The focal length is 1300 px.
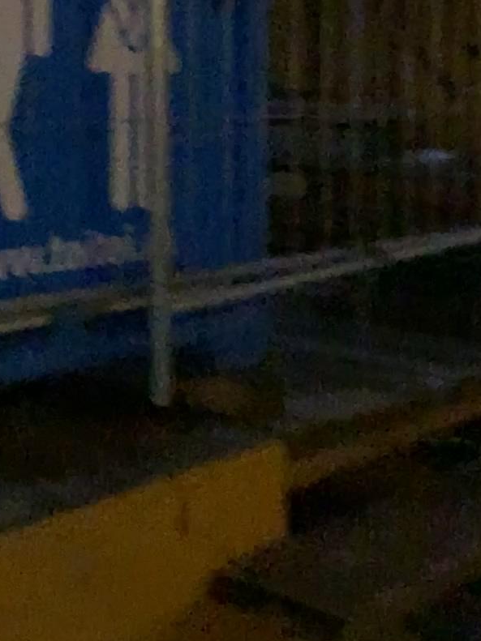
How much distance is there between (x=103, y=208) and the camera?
2.30m

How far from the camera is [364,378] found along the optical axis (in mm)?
2987

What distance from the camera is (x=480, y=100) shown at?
4.26m

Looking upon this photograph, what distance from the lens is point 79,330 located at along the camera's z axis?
92.3 inches

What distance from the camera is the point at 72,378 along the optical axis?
268 centimetres

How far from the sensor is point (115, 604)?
2.21 meters

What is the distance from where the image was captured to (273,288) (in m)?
2.56

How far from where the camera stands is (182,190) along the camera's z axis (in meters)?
2.44

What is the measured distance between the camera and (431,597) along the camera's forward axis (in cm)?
246
